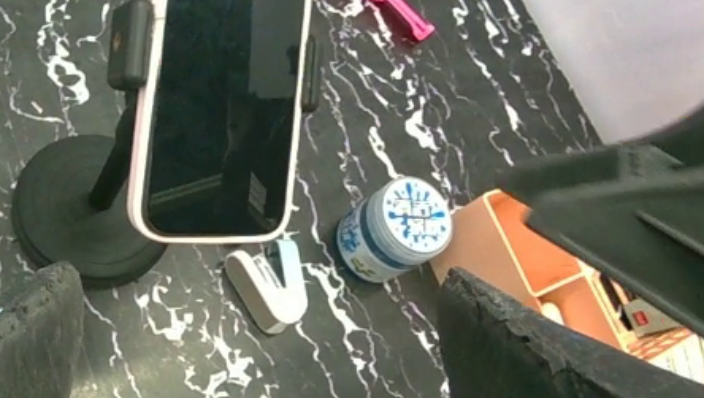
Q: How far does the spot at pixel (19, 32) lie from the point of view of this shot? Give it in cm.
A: around 49.2 cm
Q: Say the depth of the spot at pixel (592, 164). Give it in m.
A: around 0.332 m
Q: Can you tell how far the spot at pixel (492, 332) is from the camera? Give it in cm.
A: around 11.7 cm
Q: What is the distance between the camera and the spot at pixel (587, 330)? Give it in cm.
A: around 56.1 cm
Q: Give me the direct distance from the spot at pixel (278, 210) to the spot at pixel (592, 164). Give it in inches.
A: around 5.8 in
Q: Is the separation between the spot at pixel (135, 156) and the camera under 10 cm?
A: no
